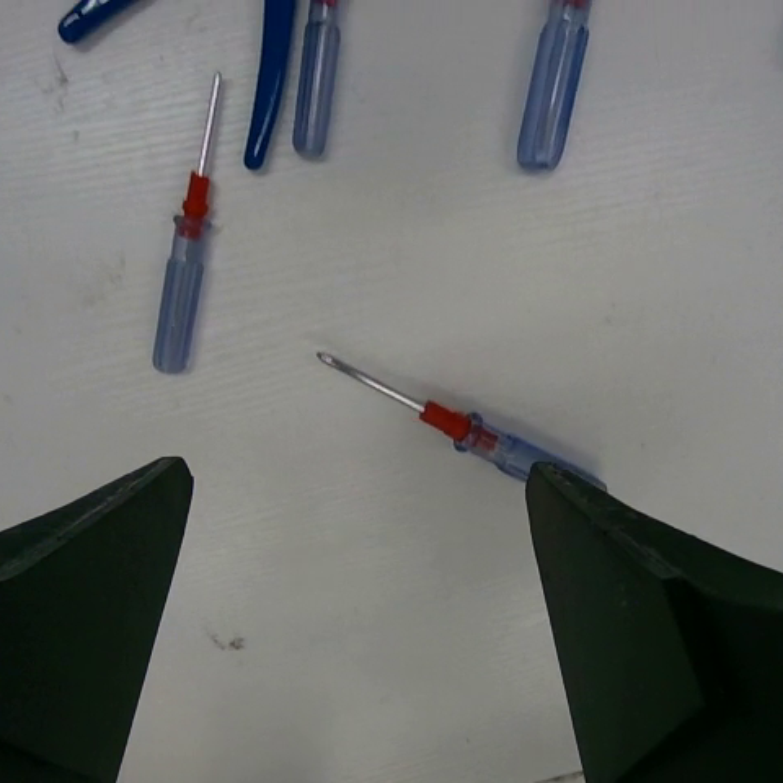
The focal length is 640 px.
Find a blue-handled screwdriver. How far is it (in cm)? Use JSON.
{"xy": [566, 31], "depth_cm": 26.0}
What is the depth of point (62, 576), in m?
0.092
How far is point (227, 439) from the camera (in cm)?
30.2
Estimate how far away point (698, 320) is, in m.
0.309
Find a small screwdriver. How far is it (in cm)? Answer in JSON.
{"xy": [185, 268], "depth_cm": 27.1}
